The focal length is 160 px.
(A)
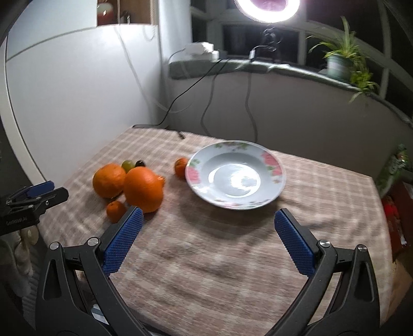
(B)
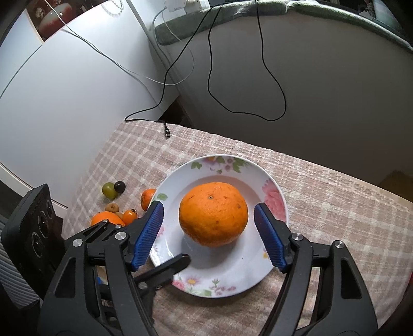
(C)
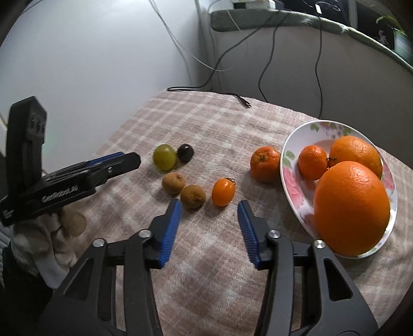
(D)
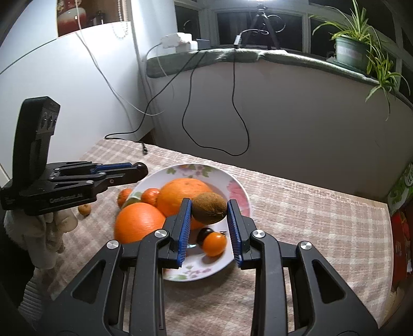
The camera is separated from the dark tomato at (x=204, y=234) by 0.179 metres.
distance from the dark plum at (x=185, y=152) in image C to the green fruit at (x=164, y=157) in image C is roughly 0.028 metres
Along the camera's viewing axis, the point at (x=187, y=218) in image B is 0.147 metres out.
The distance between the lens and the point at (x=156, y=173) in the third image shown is 0.211 metres.
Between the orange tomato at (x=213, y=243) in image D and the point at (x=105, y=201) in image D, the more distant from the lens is the point at (x=105, y=201) in image D.
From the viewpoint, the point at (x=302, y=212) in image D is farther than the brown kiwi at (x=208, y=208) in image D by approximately 0.091 metres.
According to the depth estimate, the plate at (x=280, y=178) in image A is 0.262 metres from the camera.
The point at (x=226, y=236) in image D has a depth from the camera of 0.179 metres.
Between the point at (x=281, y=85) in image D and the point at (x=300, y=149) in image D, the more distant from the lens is the point at (x=300, y=149) in image D.
